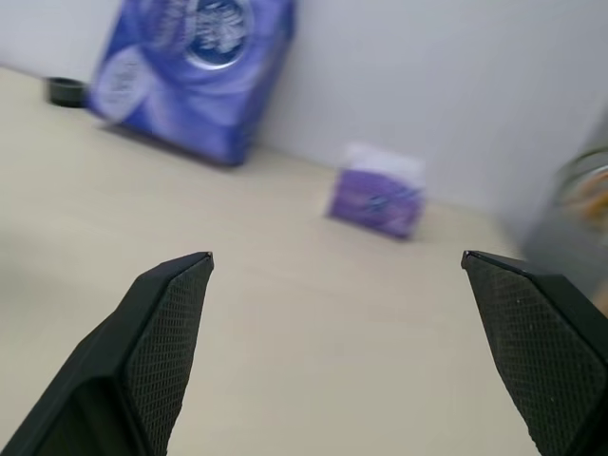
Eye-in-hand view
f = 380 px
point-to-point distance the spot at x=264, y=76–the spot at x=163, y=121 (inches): 6.4
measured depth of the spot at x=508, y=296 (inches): 3.3
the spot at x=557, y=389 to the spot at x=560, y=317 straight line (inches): 0.5
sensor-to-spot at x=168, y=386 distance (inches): 2.9
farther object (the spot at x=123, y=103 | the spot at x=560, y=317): spot at x=123, y=103
